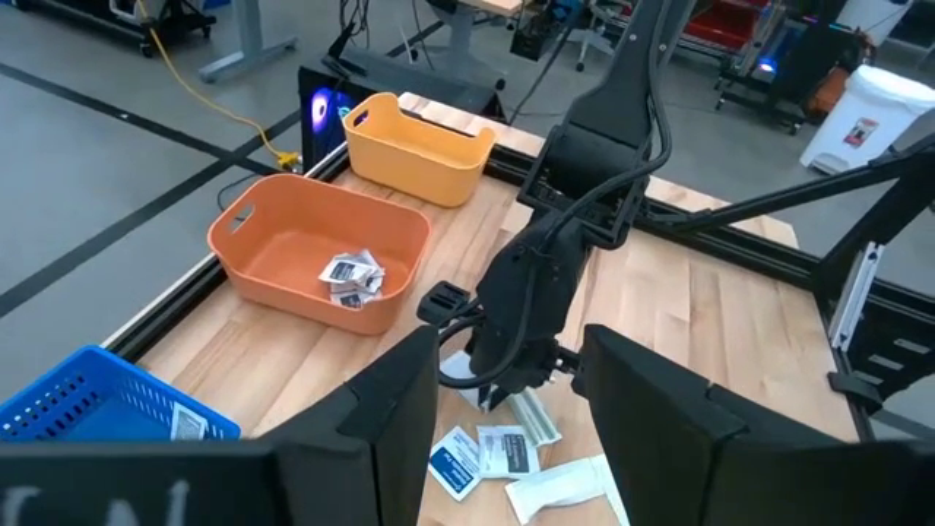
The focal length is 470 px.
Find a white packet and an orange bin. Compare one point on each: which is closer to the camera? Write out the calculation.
White packet: at (507, 447), depth ≈ 43.7 cm
Orange bin: at (310, 221), depth ≈ 56.8 cm
Compare the depths: 43.7 < 56.8
Answer: white packet
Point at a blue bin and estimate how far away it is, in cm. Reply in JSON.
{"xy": [95, 401], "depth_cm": 38.7}
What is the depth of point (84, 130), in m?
1.945
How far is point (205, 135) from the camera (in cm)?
209.0
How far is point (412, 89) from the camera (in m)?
1.304
